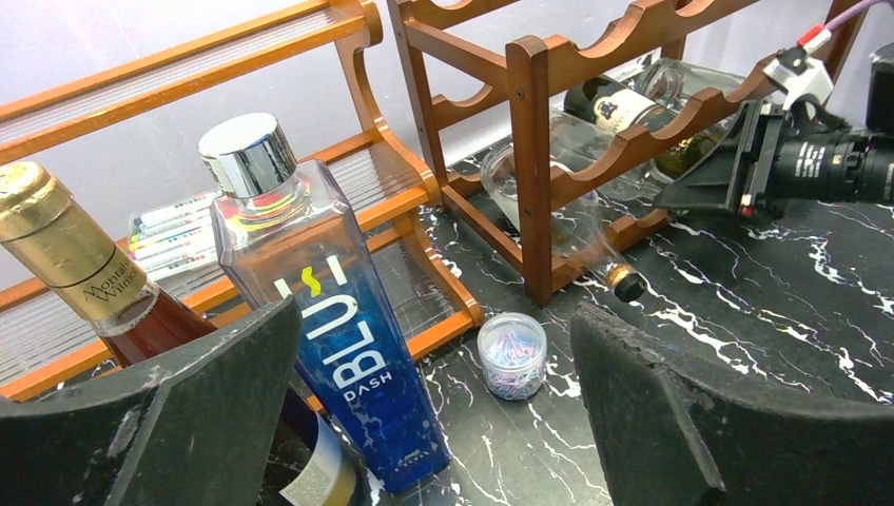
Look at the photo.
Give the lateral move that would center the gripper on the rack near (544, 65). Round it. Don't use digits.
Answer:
right seven centimetres
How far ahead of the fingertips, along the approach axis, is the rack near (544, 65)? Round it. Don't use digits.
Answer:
twenty-one centimetres
